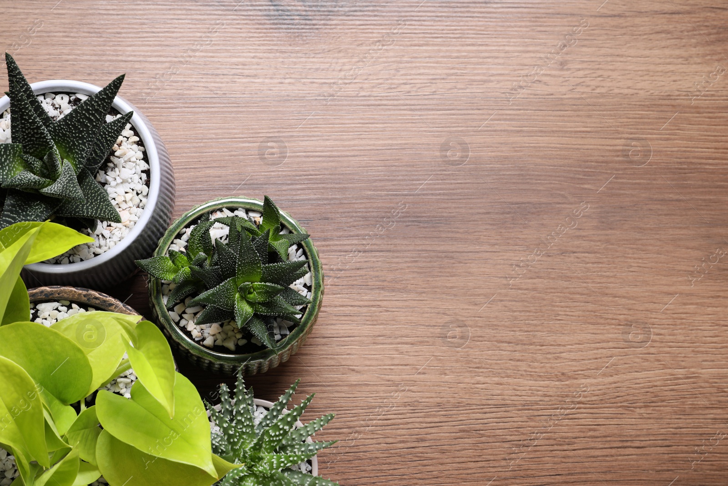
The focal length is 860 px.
[request] Depth-wise, the dark green succulent plant at pixel (236, 273) or the yellow-green pothos leaf at pixel (159, 424): which comes first?
A. the dark green succulent plant
B. the yellow-green pothos leaf
[reply] B
[request] What is the true length of the pointed succulent leaf at pixel (83, 125), not its size in pixels?
A. 0.052 meters
B. 0.528 meters
C. 0.113 meters
D. 0.244 meters
[reply] A
[request] Let's figure out how wide the ribbed green ceramic pot at pixel (227, 358) is.
A. 0.096 meters
B. 0.135 meters
[reply] A
[request] What's the 3D distance the ribbed green ceramic pot at pixel (227, 358) to the yellow-green pothos leaf at pixel (159, 424)?
A. 0.373 meters
B. 0.209 meters
C. 0.117 meters
D. 0.065 meters
[reply] C
[request] the pointed succulent leaf at pixel (83, 125), width
[reply] 0.019 meters.
